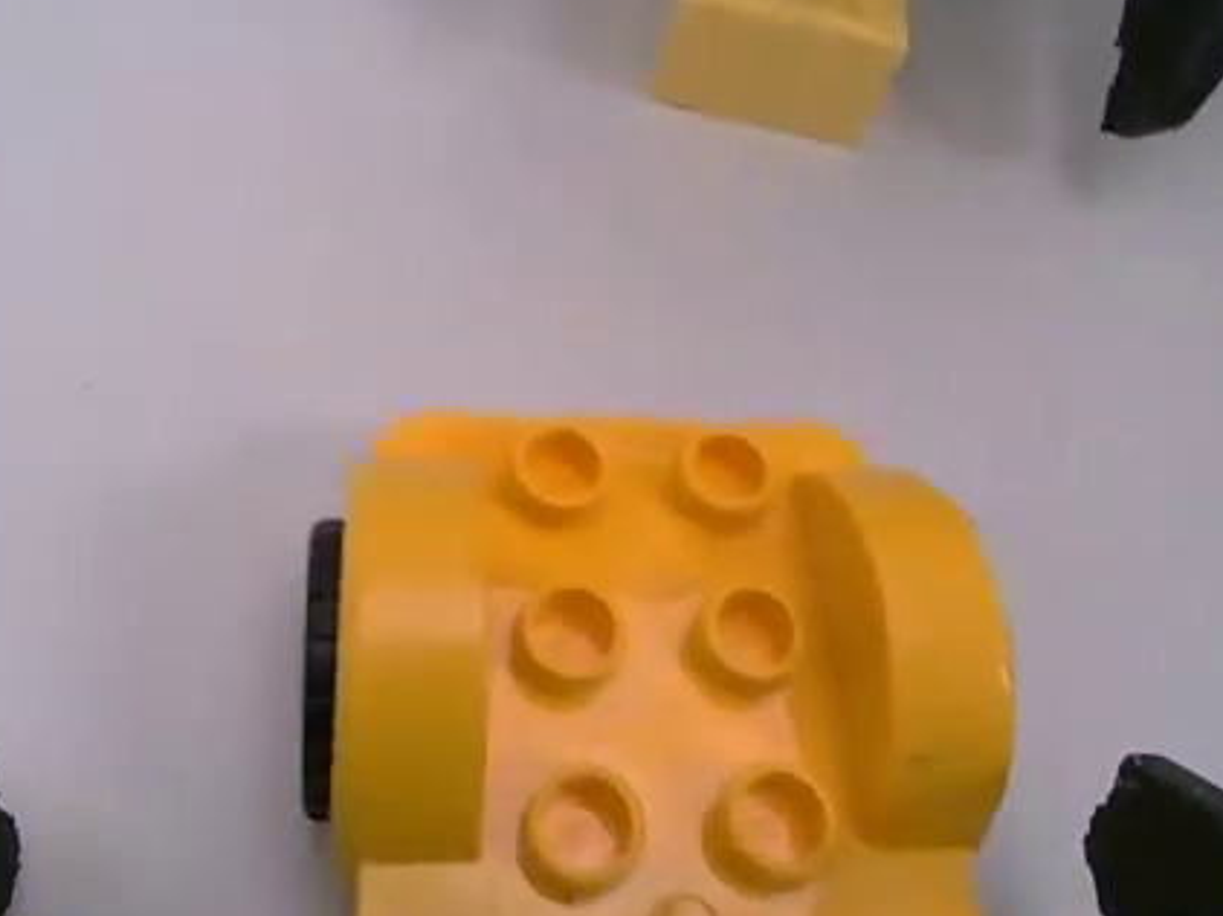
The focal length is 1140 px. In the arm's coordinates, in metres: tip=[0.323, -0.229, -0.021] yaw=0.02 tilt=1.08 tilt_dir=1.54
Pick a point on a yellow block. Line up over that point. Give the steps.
Yellow block: at (789, 24)
Where the gripper would land: (546, 815)
Offset right in the picture: about 0.034 m
Offset up in the picture: about 0.105 m
Picture right, in the arm's axes = (cos(yaw), sin(yaw)) = (cos(0.02), sin(0.02)) = (1.000, 0.020)
Picture up, in the arm's axes = (-sin(yaw), cos(yaw)) = (-0.020, 1.000)
Move = offset right * picture right + offset up * picture up = 0.034 * (1.000, 0.020) + 0.105 * (-0.020, 1.000) = (0.032, 0.106) m
Target = tip + move = (0.323, -0.229) + (0.032, 0.106) = (0.355, -0.123) m
Distance to move = sqrt(0.032^2 + 0.106^2) = 0.111 m
Already lined up (within 0.02 m)? 0.111 >= 0.02, so no
